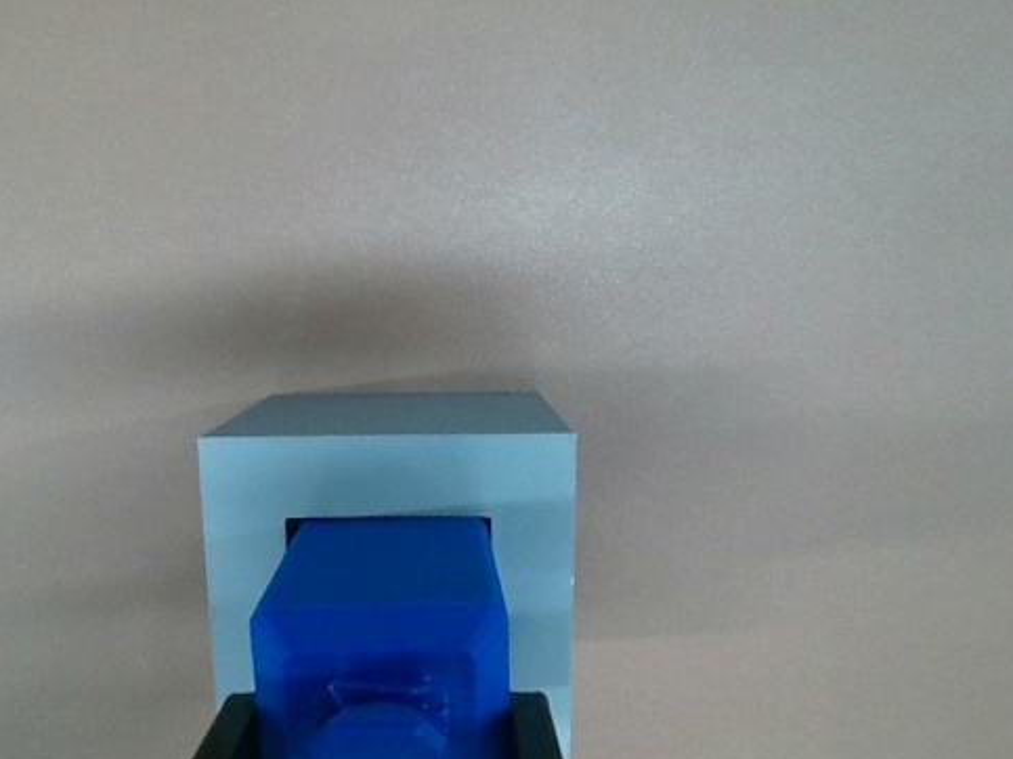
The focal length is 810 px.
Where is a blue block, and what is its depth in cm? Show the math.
Pixel: (380, 621)
Edges: (256, 680), (508, 680)
Size in pixels = 508 - 256 = 252 px
Physical size: about 4.3 cm
Distance from the camera = focal length * physical size / size in pixels = 810 * 4.3 / 252 = 13.8 cm
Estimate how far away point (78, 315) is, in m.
0.266
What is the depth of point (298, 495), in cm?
19.7
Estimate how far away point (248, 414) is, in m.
0.232
